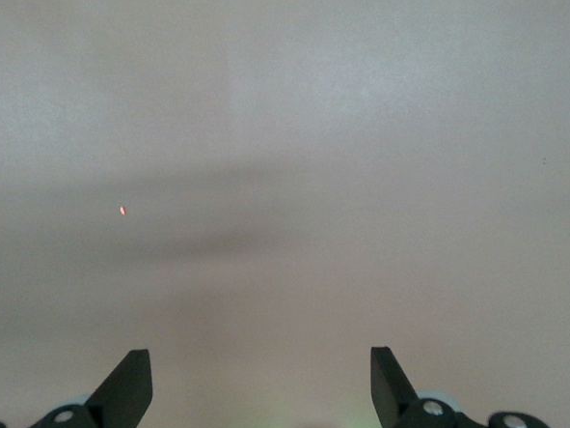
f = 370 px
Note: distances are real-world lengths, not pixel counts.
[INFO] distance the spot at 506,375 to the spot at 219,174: 24.5 inches
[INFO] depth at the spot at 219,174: 23.3 inches
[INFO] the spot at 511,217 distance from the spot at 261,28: 19.0 inches
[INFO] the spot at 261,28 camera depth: 21.0 inches
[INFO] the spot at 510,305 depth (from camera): 24.8 inches
